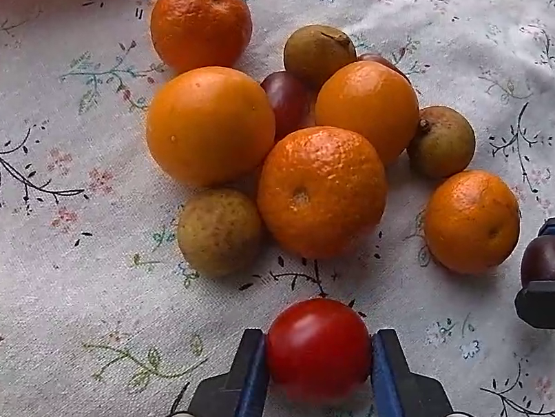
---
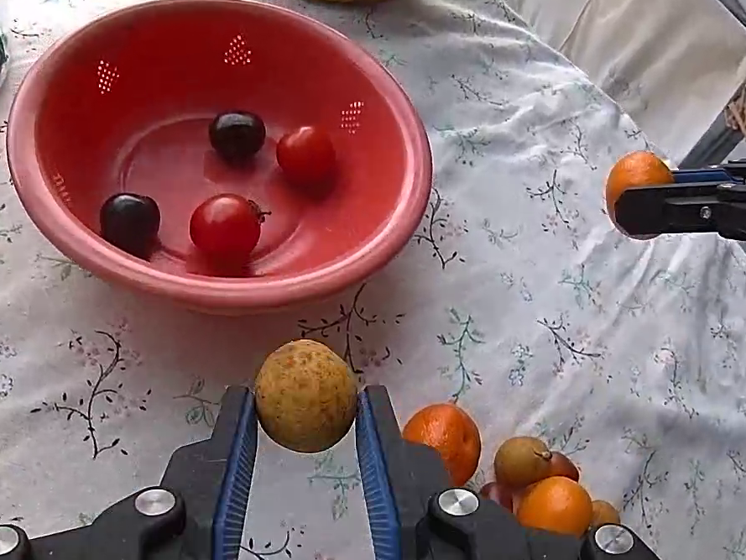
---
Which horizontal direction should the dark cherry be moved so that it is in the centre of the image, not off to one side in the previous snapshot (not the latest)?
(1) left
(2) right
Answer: (1)
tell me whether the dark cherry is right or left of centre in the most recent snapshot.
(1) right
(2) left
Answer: (2)
